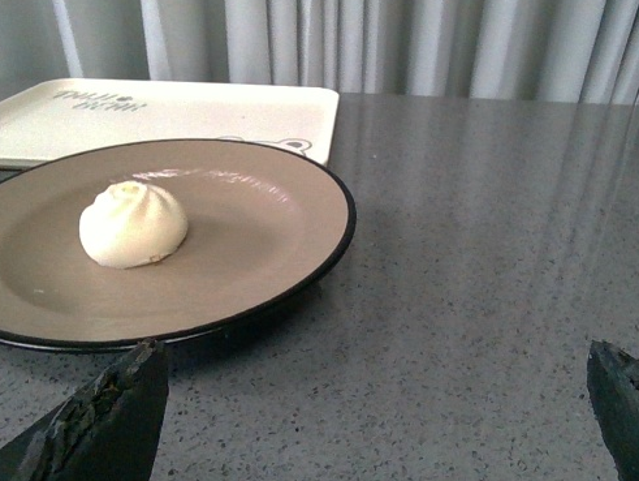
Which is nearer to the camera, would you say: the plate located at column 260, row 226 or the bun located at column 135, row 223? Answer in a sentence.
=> Comparing the plate located at column 260, row 226 and the bun located at column 135, row 223, the smaller distance from the camera belongs to the bun.
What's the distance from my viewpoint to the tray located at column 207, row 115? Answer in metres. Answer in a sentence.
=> The tray located at column 207, row 115 is at a depth of 0.605 metres.
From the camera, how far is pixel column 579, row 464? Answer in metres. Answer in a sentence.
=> The camera is separated from pixel column 579, row 464 by 0.207 metres.
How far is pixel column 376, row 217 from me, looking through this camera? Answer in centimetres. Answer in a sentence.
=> From the viewpoint of this photo, pixel column 376, row 217 is 39.7 centimetres away.
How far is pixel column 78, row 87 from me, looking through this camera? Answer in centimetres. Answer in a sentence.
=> Pixel column 78, row 87 is at a depth of 70.4 centimetres.
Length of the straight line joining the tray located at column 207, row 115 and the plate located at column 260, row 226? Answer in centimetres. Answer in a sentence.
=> The plate located at column 260, row 226 lies at a distance from the tray located at column 207, row 115 of about 32.9 centimetres.
